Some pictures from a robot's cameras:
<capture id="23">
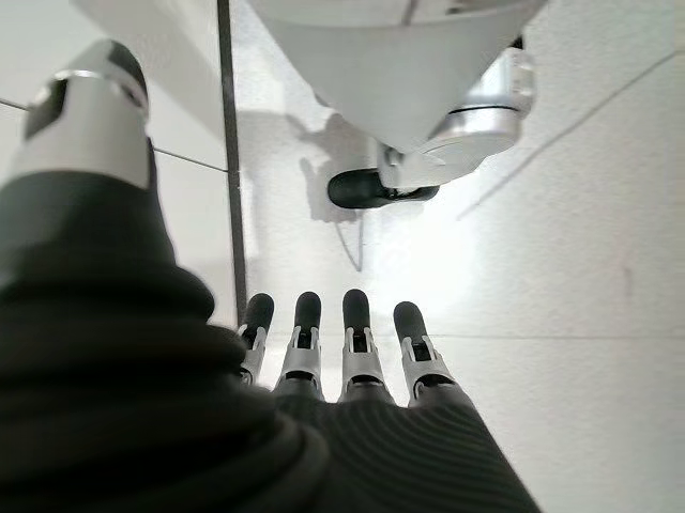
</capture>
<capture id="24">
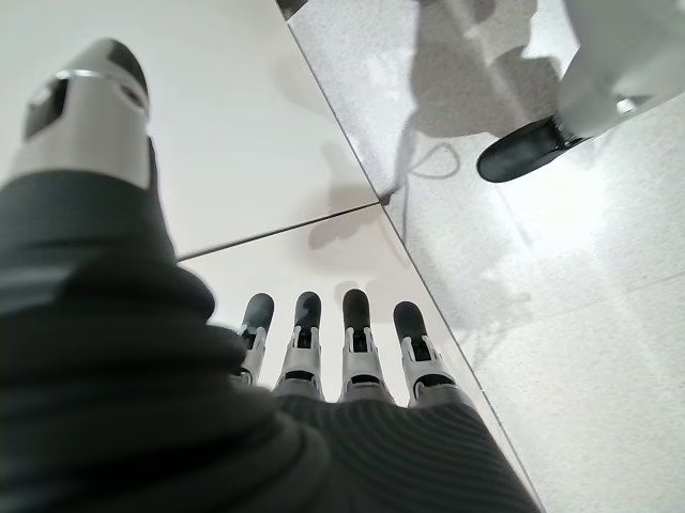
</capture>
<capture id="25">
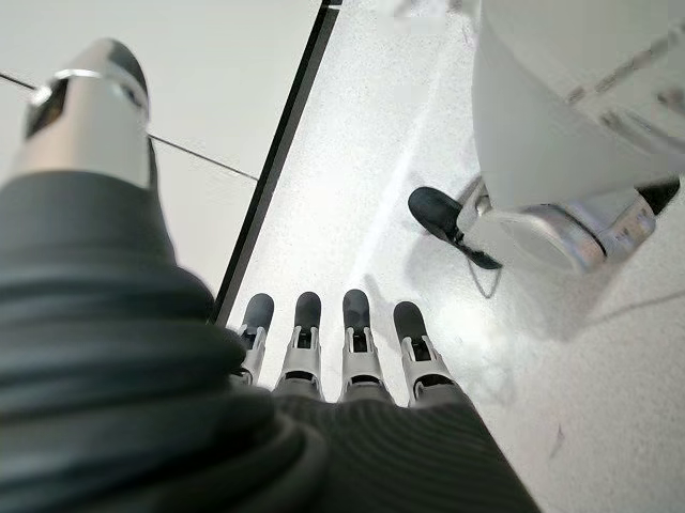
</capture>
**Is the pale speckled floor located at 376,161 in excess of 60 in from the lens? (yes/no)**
no

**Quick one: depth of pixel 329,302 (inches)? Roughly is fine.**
26 in

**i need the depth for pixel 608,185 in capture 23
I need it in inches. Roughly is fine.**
20 in

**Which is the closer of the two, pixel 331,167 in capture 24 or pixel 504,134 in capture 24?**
pixel 331,167 in capture 24

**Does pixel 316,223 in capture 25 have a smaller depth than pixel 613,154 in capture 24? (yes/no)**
no

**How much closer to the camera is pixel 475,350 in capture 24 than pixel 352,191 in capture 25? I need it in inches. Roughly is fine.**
4 in

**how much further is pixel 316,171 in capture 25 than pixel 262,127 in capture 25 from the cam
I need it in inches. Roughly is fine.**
3 in

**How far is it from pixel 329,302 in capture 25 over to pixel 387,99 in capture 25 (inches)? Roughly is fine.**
16 in

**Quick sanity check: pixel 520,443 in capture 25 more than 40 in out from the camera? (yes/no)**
no

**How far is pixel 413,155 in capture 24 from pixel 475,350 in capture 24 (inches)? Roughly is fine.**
13 in

